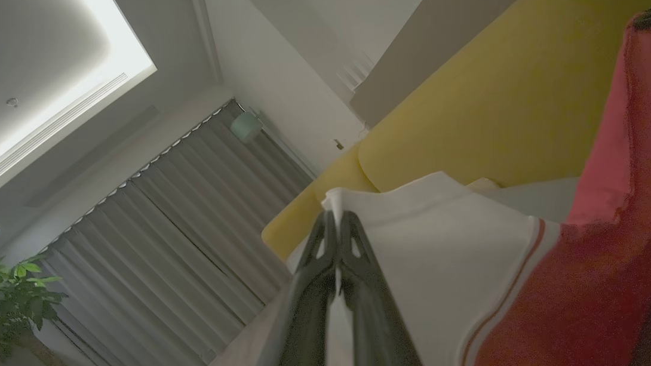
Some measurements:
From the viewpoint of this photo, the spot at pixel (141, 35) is 229 cm away.
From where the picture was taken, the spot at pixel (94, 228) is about 311 cm away.
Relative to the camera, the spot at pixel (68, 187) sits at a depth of 306 cm.
